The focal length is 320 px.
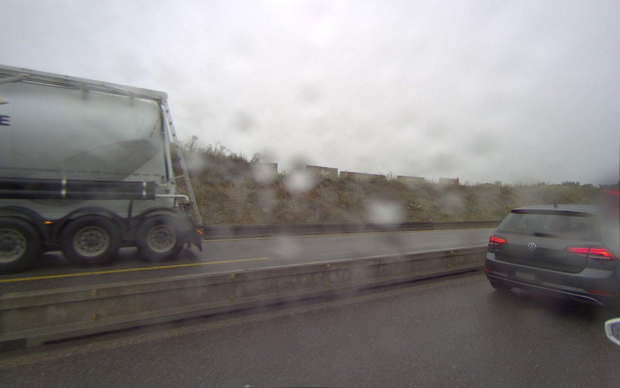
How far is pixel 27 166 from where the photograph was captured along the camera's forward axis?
6.10 m

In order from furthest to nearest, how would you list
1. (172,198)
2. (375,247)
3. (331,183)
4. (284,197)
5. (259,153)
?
(331,183), (259,153), (284,197), (375,247), (172,198)

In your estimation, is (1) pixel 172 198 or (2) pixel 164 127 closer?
(2) pixel 164 127

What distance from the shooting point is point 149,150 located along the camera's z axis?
709 centimetres

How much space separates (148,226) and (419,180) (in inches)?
1027

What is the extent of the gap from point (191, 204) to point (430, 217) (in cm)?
1684

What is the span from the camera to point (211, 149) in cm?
806

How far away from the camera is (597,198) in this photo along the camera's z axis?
4631 cm

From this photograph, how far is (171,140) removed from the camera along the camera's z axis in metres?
7.32

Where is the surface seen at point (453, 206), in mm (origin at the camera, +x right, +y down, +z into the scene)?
(12421, 884, 28001)

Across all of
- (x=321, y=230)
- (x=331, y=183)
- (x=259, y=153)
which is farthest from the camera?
(x=331, y=183)

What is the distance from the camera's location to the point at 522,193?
128 feet

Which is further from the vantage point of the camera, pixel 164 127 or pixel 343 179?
pixel 343 179

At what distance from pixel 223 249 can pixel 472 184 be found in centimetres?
3574

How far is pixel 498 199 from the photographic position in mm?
35629

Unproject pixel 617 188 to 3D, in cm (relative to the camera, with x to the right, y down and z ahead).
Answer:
(5211, -119, 5428)

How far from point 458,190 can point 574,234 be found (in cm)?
3002

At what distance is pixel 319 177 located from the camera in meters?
23.0

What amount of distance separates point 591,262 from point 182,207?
25.7 feet

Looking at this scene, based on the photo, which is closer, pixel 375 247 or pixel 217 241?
pixel 217 241

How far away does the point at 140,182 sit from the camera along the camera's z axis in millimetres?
7095

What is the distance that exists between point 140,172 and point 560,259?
767 centimetres

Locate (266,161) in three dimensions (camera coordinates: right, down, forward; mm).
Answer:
(-4300, -3147, 29769)
